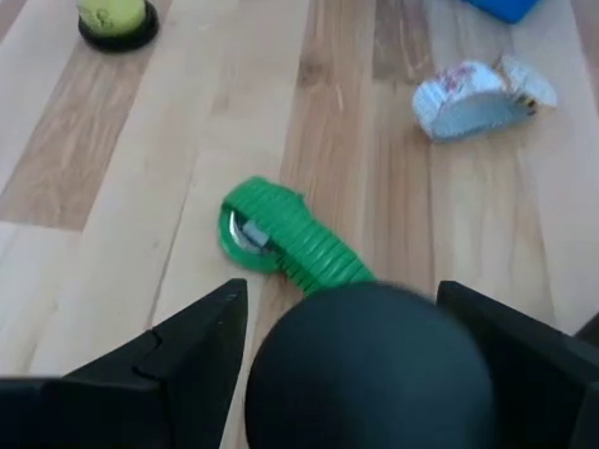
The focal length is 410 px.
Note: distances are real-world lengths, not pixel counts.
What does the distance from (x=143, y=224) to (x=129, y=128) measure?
59 millimetres

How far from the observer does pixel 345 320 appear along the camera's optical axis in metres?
0.076

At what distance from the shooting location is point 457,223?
0.655ft

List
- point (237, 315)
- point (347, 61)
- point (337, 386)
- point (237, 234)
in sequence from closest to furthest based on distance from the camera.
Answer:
1. point (337, 386)
2. point (237, 315)
3. point (237, 234)
4. point (347, 61)

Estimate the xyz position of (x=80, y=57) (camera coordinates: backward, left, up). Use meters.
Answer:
(-0.243, 0.129, 0.098)

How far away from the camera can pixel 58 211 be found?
0.198m

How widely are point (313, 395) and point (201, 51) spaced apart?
0.752ft

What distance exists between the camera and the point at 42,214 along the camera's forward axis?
0.646 feet

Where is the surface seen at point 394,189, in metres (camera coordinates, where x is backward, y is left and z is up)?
(-0.208, -0.048, 0.018)

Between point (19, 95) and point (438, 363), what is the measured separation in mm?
257

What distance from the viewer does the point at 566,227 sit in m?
0.200

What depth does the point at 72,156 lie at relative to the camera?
21.2 centimetres

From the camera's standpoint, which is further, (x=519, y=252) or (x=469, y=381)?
(x=519, y=252)

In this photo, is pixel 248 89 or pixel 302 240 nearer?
pixel 302 240

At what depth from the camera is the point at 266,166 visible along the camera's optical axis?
0.212m

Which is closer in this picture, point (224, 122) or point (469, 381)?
point (469, 381)

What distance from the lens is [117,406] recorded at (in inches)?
1.86

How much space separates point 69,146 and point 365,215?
157mm

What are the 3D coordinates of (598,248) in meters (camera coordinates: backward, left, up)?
(-0.195, -0.144, -0.012)

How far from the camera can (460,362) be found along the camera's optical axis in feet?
0.237

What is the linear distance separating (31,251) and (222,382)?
151 millimetres

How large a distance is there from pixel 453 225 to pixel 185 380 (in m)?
0.165

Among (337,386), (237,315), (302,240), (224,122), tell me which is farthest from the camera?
(224,122)
